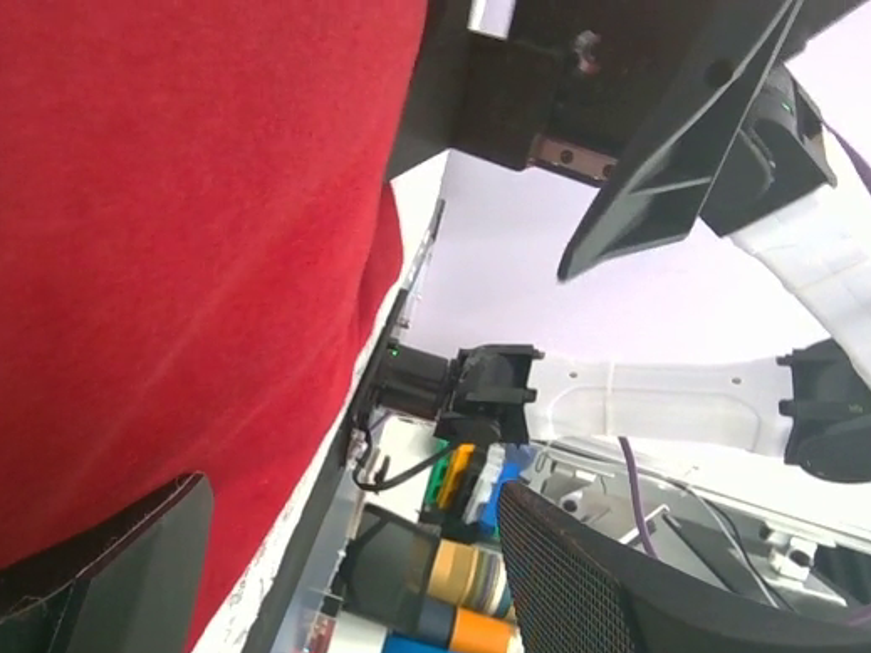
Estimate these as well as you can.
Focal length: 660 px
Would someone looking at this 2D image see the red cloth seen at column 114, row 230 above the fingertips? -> Yes.
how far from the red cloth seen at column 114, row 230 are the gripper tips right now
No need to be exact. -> 0.08 metres.
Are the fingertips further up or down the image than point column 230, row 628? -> Up.
